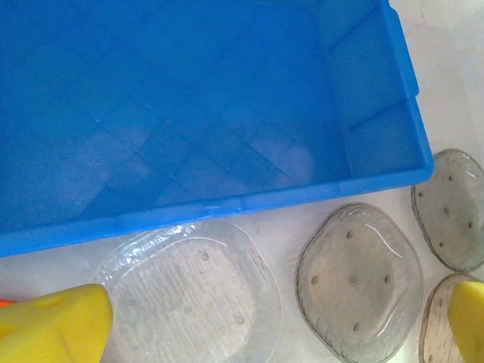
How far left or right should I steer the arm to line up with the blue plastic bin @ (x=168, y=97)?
left 97 millimetres

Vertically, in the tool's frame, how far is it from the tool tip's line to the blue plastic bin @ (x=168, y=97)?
up 4 millimetres

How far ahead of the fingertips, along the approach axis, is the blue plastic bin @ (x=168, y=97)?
232 millimetres

